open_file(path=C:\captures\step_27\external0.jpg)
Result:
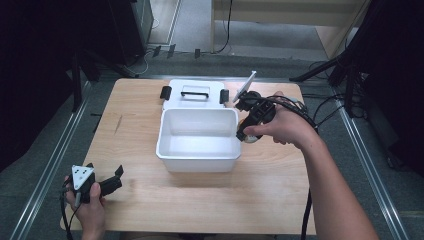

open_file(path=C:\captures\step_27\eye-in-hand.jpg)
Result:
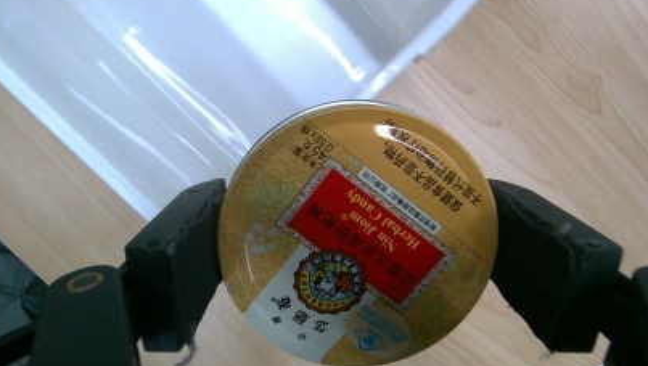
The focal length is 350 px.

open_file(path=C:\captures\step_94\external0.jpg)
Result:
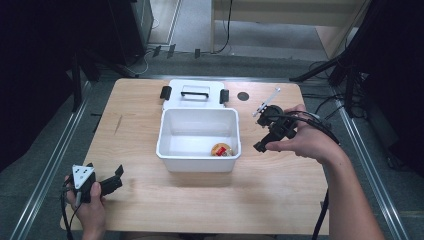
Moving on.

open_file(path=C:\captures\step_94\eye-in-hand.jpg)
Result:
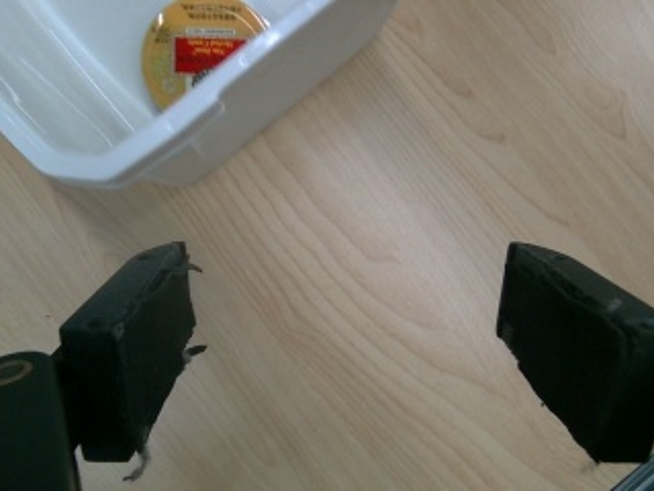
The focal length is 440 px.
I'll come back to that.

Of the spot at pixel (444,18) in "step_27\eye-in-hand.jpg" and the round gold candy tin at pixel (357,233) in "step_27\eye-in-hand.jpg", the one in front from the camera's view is the round gold candy tin at pixel (357,233) in "step_27\eye-in-hand.jpg".
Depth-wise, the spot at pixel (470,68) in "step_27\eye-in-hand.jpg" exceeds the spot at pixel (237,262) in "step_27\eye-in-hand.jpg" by 184 mm.
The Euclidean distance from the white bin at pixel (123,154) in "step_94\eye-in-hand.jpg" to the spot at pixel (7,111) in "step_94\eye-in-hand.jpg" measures 32 mm.
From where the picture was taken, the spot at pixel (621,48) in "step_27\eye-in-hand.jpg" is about 261 mm away.
